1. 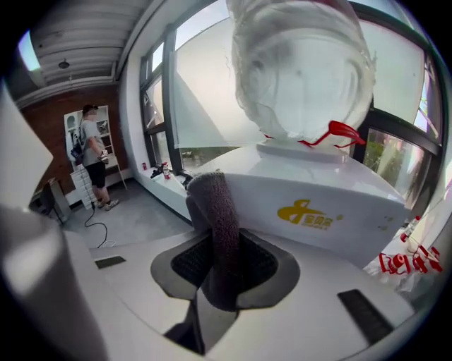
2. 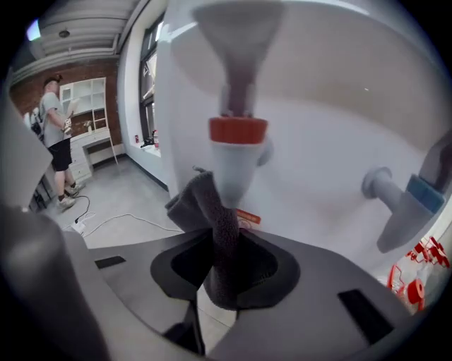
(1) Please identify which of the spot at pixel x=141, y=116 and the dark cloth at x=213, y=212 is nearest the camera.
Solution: That's the dark cloth at x=213, y=212.
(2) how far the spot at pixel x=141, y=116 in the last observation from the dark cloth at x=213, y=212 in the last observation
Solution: 231.7 centimetres or so.
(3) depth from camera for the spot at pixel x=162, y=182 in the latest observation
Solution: Its depth is about 108.1 centimetres.
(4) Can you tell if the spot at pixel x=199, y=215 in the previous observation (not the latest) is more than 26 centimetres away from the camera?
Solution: nope
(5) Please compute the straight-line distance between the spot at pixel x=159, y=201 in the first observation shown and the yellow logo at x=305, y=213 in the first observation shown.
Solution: Close to 181.0 centimetres.
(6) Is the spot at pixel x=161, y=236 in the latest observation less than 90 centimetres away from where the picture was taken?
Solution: yep
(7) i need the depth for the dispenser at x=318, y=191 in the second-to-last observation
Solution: That's 8.0 centimetres.
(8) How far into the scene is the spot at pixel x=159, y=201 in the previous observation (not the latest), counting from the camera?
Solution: Close to 147.7 centimetres.
